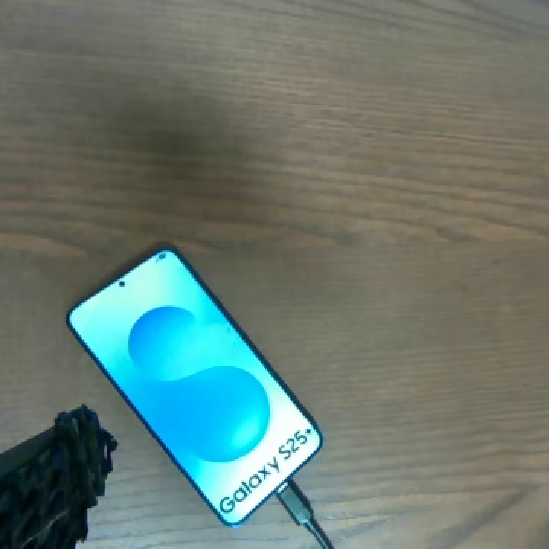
[request] To grab the phone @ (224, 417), do I steer left or right?
[reply] Left.
[request] How far forward along the gripper's pointing direction does the phone sit relative to the gripper's fingertips?
[reply] 15.2 cm.
